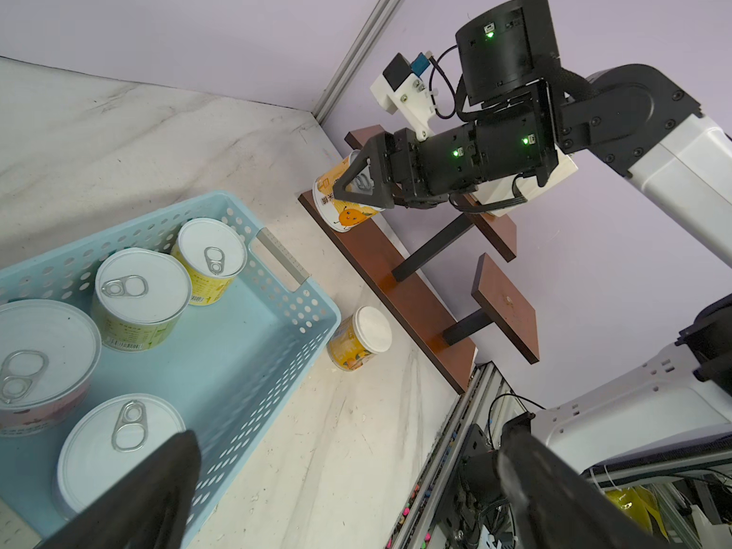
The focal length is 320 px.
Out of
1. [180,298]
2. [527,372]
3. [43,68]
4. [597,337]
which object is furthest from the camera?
[527,372]

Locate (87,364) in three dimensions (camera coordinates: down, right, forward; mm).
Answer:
(62, -207, 231)

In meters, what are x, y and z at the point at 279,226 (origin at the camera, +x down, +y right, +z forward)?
(-0.077, -0.149, 0.538)

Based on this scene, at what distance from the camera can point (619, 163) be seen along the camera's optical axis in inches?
10.07

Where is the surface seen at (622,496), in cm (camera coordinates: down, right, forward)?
(44.3, 54.6, 70.6)

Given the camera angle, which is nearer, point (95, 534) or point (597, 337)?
point (95, 534)

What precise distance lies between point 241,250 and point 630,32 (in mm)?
690

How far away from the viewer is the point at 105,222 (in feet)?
1.149

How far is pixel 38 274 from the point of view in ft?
0.756

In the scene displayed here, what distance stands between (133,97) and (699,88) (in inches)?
34.27

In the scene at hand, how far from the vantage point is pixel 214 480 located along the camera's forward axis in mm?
248

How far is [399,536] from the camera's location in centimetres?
39.7

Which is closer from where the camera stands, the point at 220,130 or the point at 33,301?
the point at 33,301

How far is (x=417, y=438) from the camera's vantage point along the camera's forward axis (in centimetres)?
49.8

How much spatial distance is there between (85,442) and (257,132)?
564 mm

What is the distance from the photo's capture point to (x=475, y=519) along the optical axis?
0.473 meters

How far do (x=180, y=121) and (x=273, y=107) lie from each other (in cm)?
26.3

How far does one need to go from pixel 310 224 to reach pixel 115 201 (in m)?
0.298

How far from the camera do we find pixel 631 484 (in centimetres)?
67.6

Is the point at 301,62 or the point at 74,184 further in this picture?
the point at 301,62

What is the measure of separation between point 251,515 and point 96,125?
47.8cm

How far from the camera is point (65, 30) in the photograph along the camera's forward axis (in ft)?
1.255

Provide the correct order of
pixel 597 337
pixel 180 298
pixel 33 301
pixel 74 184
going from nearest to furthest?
1. pixel 33 301
2. pixel 180 298
3. pixel 74 184
4. pixel 597 337
